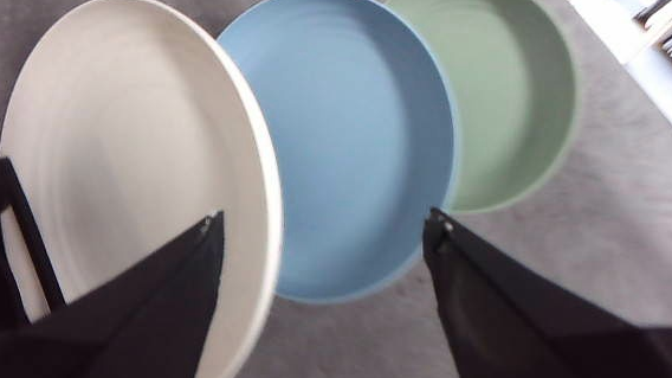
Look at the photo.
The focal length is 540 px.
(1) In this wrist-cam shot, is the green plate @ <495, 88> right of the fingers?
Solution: Yes.
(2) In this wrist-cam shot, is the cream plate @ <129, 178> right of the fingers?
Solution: No.
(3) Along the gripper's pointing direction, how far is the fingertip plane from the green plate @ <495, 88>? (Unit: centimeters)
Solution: 31.8cm.
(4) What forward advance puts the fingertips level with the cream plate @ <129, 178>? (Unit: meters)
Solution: 0.152m.
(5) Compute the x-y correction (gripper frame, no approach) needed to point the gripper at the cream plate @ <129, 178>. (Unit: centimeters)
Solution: Left 10.8cm, down 6.3cm.
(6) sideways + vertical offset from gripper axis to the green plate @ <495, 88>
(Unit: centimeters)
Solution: Right 14.2cm, down 6.2cm.
